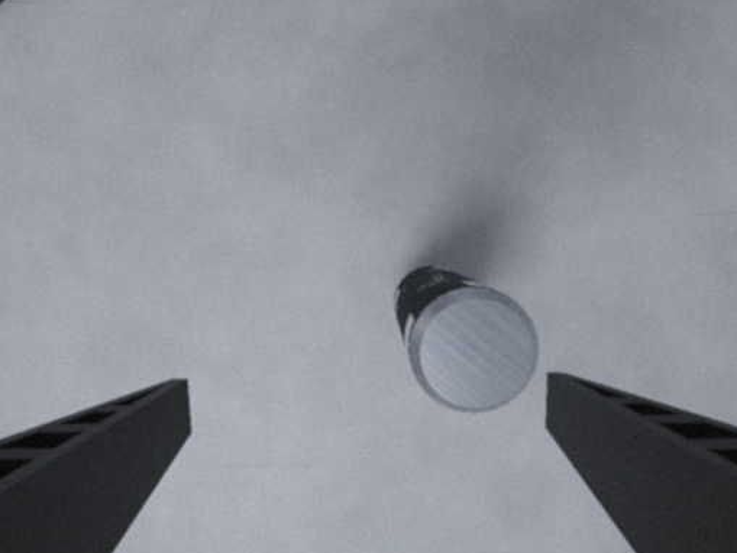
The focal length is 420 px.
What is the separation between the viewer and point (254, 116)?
0.961ft

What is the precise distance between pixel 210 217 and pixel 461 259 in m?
0.182

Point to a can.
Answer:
(465, 339)

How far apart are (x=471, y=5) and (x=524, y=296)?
0.202 m

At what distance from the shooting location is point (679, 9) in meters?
0.285

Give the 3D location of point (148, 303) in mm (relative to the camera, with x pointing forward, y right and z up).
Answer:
(306, -162, -20)

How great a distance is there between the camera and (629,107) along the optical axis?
0.291 m

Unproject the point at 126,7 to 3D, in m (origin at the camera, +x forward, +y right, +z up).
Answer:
(0.286, -0.167, 0.186)

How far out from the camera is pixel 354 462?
12.46 inches

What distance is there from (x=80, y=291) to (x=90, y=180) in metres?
0.082

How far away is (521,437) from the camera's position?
31.4cm

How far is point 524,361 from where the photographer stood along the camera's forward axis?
17.1 centimetres

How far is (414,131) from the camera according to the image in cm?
29.3

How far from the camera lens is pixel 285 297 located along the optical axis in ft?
1.000

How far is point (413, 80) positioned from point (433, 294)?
0.177 m
